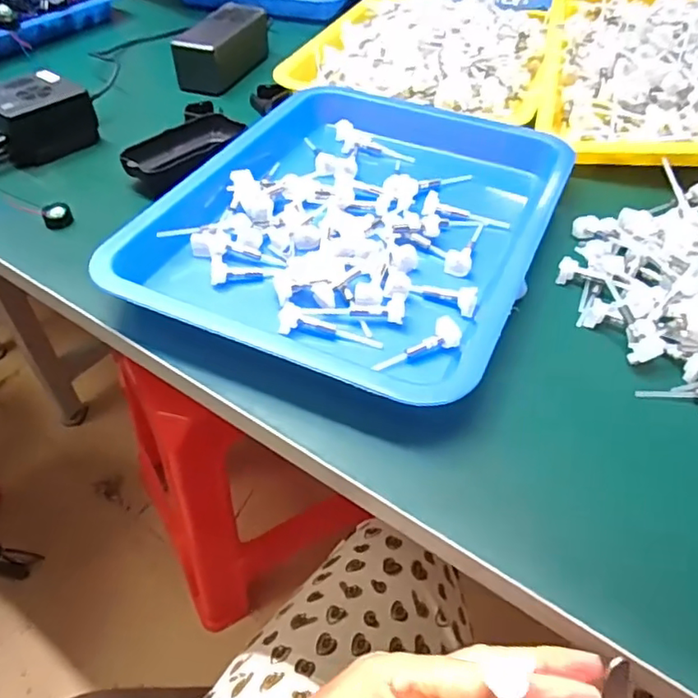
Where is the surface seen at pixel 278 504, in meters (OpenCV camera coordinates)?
(-0.133, 0.291, 1.101)

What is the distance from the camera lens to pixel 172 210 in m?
0.432

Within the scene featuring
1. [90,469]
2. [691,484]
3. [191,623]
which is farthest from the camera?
[90,469]

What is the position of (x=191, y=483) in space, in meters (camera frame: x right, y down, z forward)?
(-0.190, 0.163, 0.711)

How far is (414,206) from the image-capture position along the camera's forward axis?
469 millimetres

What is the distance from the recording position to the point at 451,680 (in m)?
0.230

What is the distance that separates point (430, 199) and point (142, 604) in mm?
879

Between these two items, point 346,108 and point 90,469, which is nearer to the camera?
point 346,108

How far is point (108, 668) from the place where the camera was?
960 mm

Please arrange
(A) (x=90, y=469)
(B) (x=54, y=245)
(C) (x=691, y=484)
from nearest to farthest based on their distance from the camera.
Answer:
1. (C) (x=691, y=484)
2. (B) (x=54, y=245)
3. (A) (x=90, y=469)

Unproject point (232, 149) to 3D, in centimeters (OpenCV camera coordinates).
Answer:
(-9.7, -16.6, 48.7)

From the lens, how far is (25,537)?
1.055m

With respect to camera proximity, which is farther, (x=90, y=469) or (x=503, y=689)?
(x=90, y=469)

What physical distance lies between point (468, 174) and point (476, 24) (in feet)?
0.832

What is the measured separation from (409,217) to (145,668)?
90.3cm

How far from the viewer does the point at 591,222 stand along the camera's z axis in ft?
1.468

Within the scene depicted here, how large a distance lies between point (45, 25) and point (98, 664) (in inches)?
36.99

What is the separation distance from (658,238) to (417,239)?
17.2cm

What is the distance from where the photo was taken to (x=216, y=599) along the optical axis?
35.28 inches

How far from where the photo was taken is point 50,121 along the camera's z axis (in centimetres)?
51.8

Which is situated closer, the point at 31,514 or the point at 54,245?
the point at 54,245

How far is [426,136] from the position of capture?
543 mm

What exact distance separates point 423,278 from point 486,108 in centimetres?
25.3
